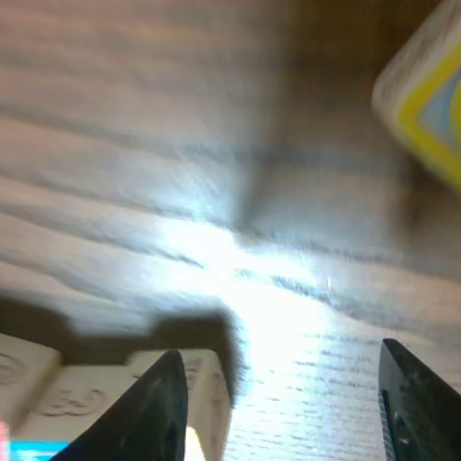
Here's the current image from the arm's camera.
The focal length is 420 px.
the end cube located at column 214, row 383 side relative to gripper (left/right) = left
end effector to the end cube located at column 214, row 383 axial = 27 millimetres
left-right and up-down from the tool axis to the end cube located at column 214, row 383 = left by 18 millimetres and down by 27 millimetres
